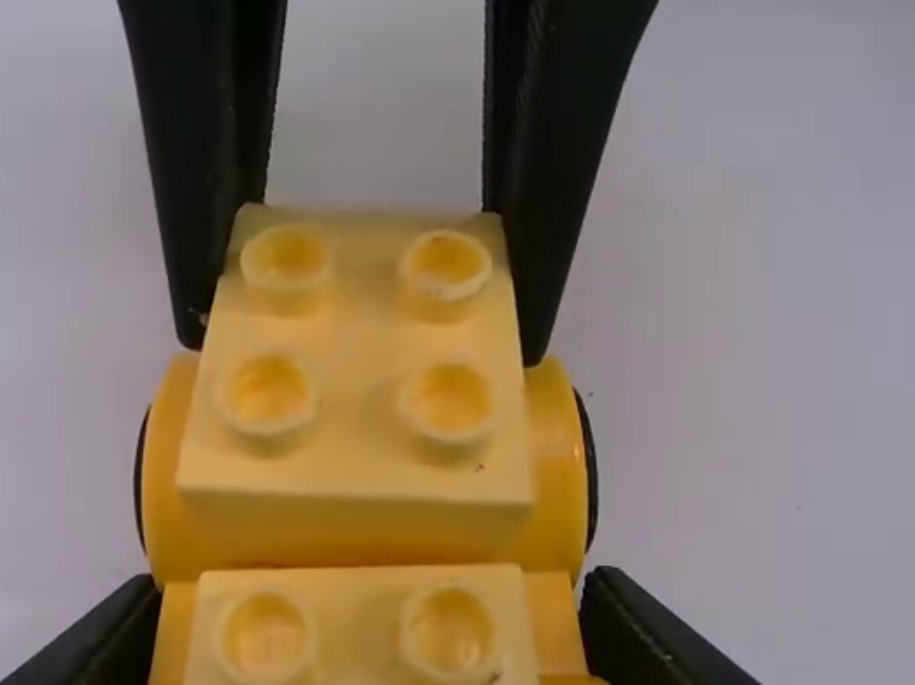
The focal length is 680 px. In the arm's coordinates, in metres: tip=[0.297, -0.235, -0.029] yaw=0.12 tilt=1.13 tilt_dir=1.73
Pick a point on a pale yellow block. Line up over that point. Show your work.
Pale yellow block: at (358, 672)
Where the gripper would land: (379, 609)
Gap right in the image ≈ 0.001 m
Gap up in the image ≈ -0.017 m
Image right, in the arm's axes = (cos(yaw), sin(yaw)) = (cos(0.12), sin(0.12)) = (0.993, 0.120)
Image up, in the arm's axes = (-sin(yaw), cos(yaw)) = (-0.120, 0.993)
Move = gap right · image right + gap up · image up = 0.001 · (0.993, 0.120) + (-0.017) · (-0.120, 0.993) = (0.003, -0.017) m
New position = tip + move = (0.297, -0.235) + (0.003, -0.017) = (0.300, -0.252) m
Length of the move = √(0.003² + (-0.017)²) = 0.017 m
Lined up before moving (within 0.02 m)? 0.017 < 0.02, so yes
